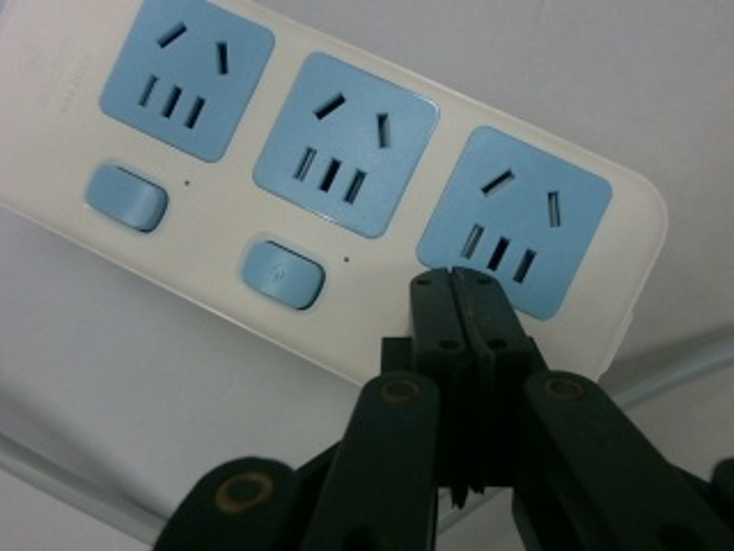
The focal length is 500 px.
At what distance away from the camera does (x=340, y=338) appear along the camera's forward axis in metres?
0.114

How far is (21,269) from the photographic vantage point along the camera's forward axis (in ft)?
0.517

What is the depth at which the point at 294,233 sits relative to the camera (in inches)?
4.52

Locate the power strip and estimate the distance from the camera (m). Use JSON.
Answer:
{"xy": [212, 276], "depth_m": 0.118}

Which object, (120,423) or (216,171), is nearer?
(216,171)

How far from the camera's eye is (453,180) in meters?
0.110

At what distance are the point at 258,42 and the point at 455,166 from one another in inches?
2.13

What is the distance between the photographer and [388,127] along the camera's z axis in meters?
0.112

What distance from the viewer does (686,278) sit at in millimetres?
129

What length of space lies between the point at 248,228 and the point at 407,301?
40 mm

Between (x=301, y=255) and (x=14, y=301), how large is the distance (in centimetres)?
10.1

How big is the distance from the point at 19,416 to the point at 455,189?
0.146 metres

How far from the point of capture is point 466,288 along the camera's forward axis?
9.1cm

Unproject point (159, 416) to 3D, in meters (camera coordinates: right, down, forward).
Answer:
(-0.060, 0.041, 0.150)

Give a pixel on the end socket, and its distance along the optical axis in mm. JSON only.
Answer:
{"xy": [514, 219], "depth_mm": 108}

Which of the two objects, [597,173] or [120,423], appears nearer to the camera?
[597,173]

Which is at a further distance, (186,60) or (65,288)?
(65,288)

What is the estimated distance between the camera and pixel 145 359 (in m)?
0.151

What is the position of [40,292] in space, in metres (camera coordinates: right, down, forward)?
(-0.097, 0.005, 0.156)
